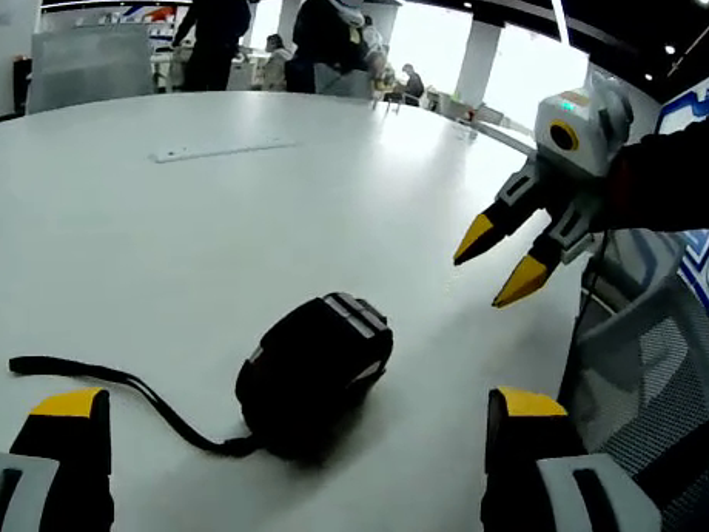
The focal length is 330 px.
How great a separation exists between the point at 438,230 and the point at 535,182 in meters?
0.234

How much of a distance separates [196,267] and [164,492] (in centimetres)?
19.9

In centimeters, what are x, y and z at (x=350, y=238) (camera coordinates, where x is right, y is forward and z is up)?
(-0.5, 38.9, 3.3)

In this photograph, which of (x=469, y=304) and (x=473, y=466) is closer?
(x=473, y=466)

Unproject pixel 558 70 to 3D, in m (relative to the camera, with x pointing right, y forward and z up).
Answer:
(3.403, 3.760, 2.980)

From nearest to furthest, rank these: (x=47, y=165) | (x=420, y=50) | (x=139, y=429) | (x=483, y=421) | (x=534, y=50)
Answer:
(x=139, y=429) → (x=483, y=421) → (x=47, y=165) → (x=534, y=50) → (x=420, y=50)

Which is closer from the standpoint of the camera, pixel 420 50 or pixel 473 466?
pixel 473 466

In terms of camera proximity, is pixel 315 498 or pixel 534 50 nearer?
pixel 315 498

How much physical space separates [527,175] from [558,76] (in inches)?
219.14

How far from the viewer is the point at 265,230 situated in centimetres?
35.4

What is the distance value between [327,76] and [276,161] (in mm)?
934

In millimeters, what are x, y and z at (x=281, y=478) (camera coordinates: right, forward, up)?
(-38, 159, -126)

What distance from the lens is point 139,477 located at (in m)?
0.124

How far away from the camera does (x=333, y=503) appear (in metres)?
0.156

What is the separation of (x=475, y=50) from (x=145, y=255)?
591.0cm

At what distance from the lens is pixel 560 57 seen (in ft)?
11.954

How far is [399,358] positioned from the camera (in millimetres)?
261

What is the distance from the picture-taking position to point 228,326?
0.236m

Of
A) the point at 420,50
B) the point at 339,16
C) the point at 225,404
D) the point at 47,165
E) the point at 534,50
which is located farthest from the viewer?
the point at 420,50

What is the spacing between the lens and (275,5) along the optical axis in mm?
4732

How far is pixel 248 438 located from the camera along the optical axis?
0.167 meters

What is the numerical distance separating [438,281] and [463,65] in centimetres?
573.1

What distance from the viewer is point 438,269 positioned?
389mm
